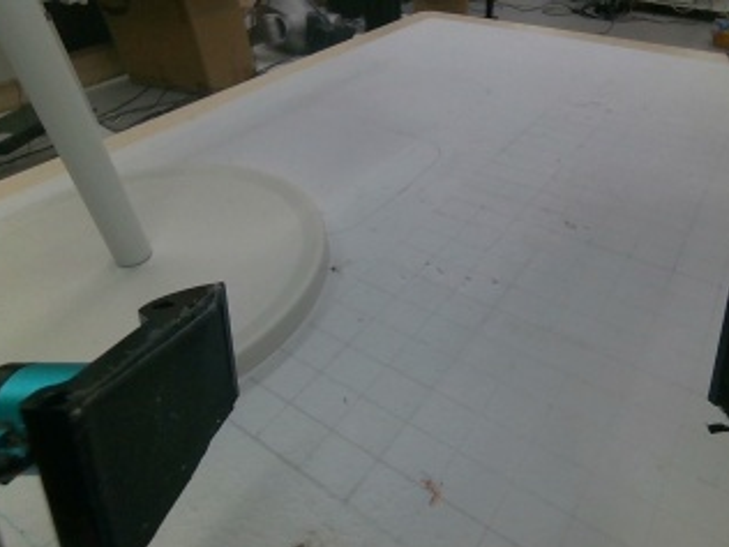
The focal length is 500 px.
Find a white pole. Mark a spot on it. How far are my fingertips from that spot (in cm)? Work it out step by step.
Where the fingertips would meet: at (467, 305), depth: about 11.2 cm
White pole: at (33, 49), depth: about 19.4 cm
Forward = object depth - fingertip depth = 19.4 - 11.2 = 8.2 cm
Right of the fingertips: about -16.2 cm
Down from the fingertips: about -9.6 cm
Straight-line distance = sqrt(forward^2 + right^2 + down^2) = sqrt(8.2^2 + (-16.2)^2 + (-9.6)^2) = 20.5 cm
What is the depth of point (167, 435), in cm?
7.1
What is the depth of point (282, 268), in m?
0.27
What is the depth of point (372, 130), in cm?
43.5
